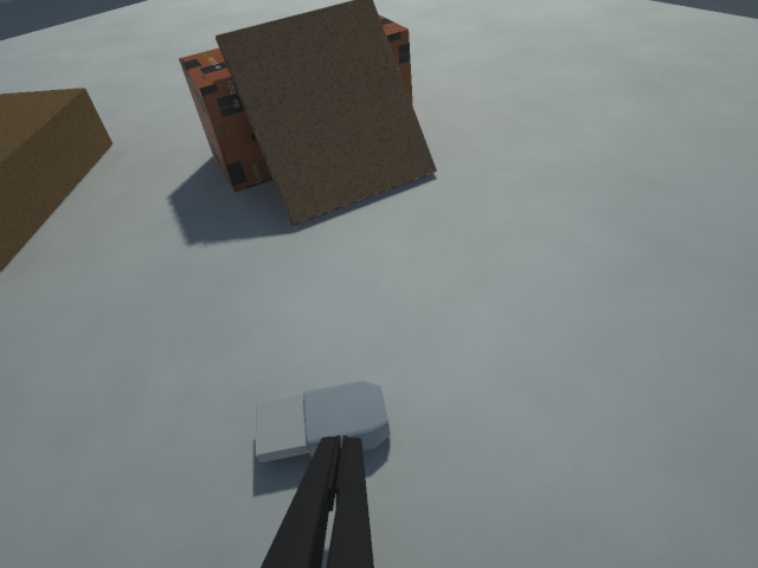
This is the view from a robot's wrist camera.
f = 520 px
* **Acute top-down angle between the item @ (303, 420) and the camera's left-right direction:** 9 deg
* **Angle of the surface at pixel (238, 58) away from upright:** 39 deg
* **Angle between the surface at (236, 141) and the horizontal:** 90 deg
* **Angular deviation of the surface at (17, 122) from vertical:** 90 deg
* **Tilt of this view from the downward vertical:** 47 deg
